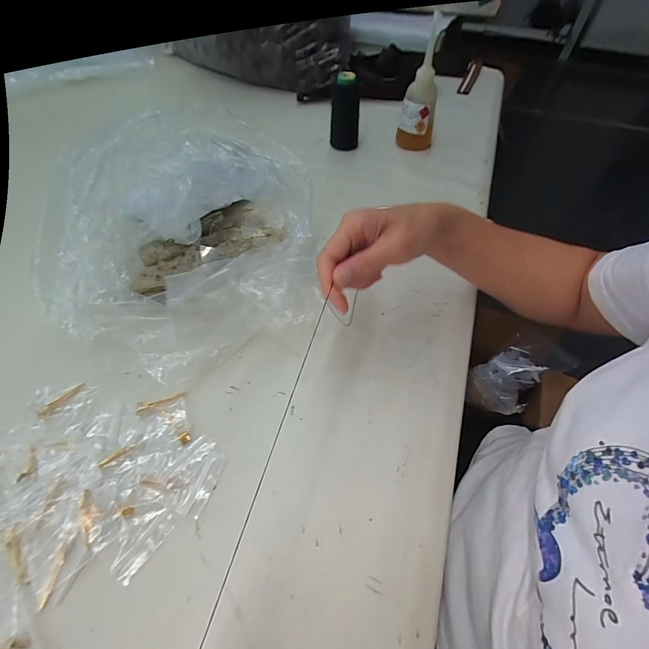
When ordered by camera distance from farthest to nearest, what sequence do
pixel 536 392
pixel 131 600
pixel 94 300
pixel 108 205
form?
1. pixel 536 392
2. pixel 108 205
3. pixel 94 300
4. pixel 131 600

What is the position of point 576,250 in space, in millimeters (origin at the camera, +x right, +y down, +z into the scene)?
(266, -78, 363)

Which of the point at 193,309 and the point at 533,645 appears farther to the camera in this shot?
the point at 193,309

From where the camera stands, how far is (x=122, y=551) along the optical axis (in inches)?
9.80

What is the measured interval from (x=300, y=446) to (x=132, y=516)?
5.39 inches

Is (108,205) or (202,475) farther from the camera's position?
(108,205)

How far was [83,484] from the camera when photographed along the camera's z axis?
0.271m

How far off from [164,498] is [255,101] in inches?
33.74

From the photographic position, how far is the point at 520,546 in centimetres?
28.4

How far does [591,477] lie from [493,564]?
0.425 ft

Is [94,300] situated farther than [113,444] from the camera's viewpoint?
Yes

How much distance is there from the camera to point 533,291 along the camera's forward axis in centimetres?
36.3

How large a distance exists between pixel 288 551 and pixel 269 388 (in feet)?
0.448

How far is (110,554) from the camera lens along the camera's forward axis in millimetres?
249

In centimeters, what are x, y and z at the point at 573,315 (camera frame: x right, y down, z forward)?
(26.8, -1.0, 37.1)

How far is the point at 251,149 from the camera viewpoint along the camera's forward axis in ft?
1.445

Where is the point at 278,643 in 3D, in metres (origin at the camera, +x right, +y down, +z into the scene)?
(-0.029, 0.206, 0.221)

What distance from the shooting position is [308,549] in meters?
0.254

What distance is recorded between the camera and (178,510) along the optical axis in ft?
0.871

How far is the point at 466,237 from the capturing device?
0.324m

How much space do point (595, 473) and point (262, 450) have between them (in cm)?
24.0

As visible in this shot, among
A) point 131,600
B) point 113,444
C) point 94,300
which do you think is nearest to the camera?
point 131,600

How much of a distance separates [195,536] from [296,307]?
8.16 inches
